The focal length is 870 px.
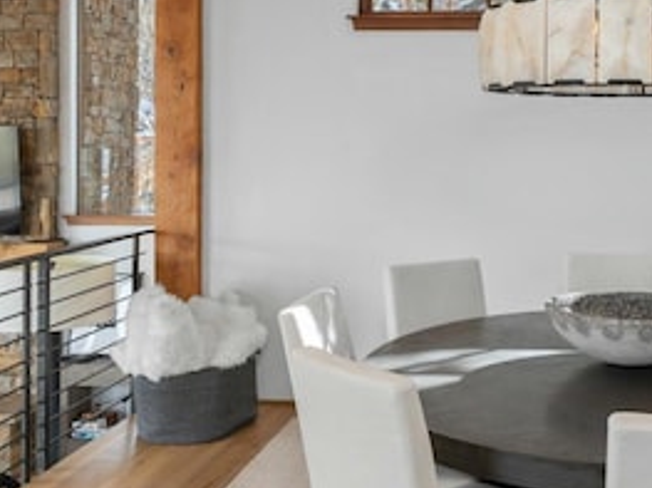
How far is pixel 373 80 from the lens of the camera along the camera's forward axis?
4.15 metres

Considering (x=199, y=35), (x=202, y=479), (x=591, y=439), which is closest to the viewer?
(x=591, y=439)

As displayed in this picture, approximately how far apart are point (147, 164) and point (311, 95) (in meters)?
2.82

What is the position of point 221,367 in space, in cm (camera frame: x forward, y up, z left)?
(396, -51, 42)

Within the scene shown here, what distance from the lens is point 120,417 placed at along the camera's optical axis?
21.3 feet

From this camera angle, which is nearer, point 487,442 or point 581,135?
point 487,442

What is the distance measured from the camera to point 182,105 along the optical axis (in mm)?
4300

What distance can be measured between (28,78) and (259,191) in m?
3.04

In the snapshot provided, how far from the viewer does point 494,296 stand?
411 cm

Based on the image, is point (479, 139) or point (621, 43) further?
point (479, 139)

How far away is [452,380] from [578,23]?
963 millimetres

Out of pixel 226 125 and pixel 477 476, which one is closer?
pixel 477 476

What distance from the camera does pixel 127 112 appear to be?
6822 millimetres

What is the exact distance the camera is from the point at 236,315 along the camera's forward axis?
160 inches

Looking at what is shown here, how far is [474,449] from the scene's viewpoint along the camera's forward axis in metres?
1.82

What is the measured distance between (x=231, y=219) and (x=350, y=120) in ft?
2.46

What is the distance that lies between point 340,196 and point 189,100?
0.84 metres

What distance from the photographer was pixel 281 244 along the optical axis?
171 inches

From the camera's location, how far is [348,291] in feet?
14.1

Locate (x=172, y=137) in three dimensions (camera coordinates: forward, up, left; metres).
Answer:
(4.33, 0.52, 0.70)

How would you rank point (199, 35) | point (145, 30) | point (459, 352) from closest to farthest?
1. point (459, 352)
2. point (199, 35)
3. point (145, 30)

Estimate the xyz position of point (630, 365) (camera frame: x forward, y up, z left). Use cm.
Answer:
(224, -33, -80)

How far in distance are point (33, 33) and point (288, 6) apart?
3.05m
